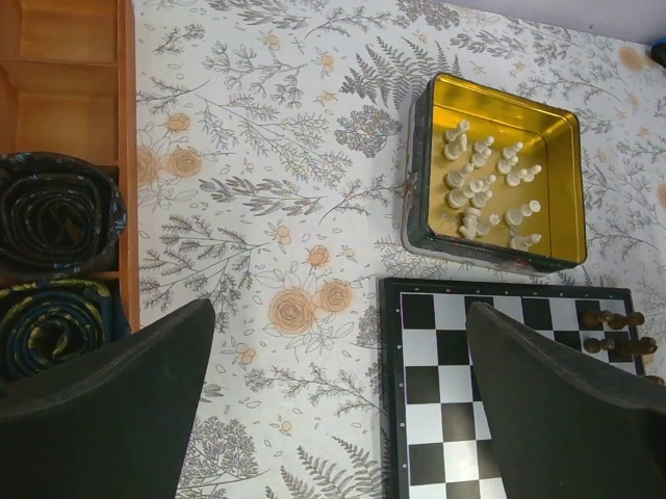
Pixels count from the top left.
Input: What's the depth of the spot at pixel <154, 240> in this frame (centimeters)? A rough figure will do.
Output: 37 centimeters
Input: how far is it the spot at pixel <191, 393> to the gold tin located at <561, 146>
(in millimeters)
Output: 474 millimeters
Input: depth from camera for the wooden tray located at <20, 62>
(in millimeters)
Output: 339 millimeters
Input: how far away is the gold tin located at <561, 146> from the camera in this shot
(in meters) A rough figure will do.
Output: 0.47 meters
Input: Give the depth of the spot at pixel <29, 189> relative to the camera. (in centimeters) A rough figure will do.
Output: 32 centimeters
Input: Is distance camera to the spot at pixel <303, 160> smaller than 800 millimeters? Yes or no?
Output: yes
